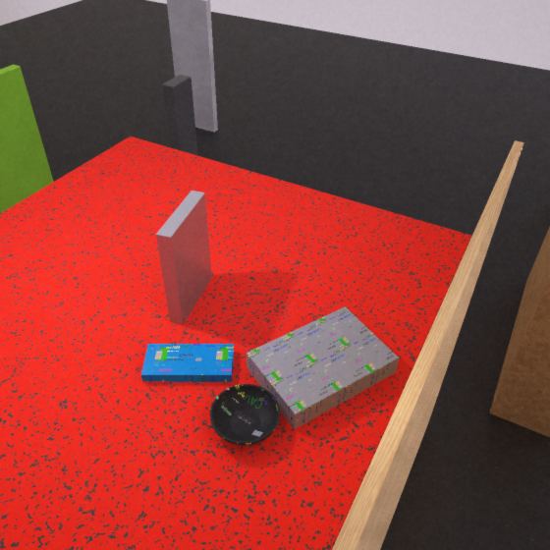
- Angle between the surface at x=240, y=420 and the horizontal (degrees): 0°
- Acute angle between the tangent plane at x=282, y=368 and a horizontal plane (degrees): 0°
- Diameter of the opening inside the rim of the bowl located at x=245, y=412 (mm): 113 mm
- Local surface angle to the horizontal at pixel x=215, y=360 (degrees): 0°
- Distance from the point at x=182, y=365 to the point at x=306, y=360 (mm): 234 mm
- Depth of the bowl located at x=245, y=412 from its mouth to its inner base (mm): 32 mm
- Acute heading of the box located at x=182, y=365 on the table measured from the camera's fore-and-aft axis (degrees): 89°
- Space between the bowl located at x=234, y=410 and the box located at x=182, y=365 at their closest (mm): 36 mm
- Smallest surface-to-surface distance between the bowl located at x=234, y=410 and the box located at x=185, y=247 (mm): 215 mm
